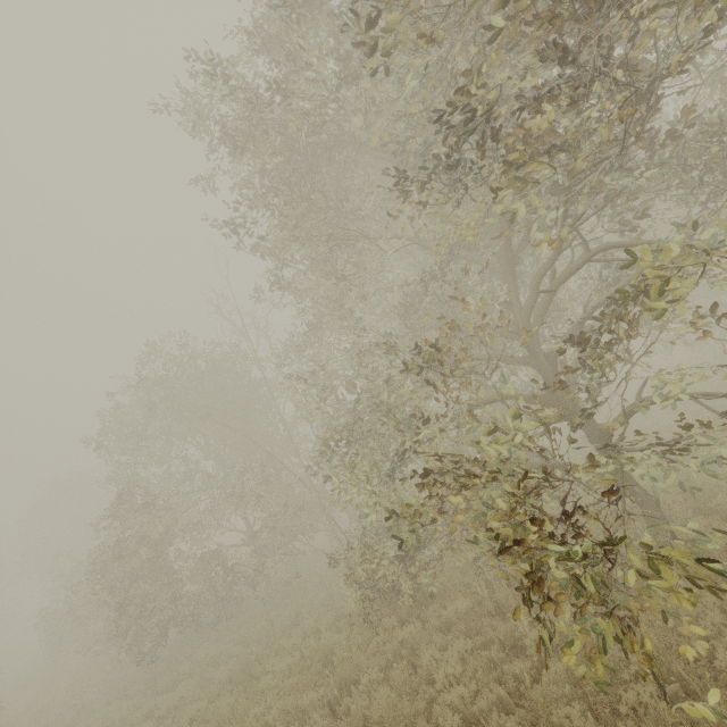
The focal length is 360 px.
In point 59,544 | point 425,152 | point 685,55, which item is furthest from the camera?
point 59,544

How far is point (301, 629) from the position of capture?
447 inches

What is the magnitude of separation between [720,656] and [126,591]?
60.8ft

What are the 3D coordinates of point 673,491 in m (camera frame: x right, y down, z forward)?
(7.83, 3.23, 9.20)

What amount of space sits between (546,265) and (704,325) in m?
2.73

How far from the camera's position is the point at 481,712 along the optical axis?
233 inches

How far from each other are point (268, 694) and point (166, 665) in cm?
761

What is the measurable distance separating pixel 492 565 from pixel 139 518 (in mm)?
14443

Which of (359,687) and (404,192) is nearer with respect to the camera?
(404,192)

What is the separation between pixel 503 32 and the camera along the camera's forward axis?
133 inches

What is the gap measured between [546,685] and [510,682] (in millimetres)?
669

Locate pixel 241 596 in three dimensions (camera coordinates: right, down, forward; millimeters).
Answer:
(-5333, 10195, 15875)

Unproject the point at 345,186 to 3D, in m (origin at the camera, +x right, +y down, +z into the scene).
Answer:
(-0.52, -5.20, 10.71)

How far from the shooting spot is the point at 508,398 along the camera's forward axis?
7789 mm

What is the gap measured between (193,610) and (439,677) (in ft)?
41.2

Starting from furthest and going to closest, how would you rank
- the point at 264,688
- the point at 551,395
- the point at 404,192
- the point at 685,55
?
the point at 264,688 → the point at 551,395 → the point at 404,192 → the point at 685,55

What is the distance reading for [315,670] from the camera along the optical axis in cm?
841

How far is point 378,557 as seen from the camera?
9.91 metres

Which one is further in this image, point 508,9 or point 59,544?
point 59,544

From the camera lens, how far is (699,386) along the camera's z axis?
466 centimetres

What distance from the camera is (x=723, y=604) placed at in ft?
18.5

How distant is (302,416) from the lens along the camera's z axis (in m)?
11.2

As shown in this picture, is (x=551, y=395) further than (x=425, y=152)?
Yes
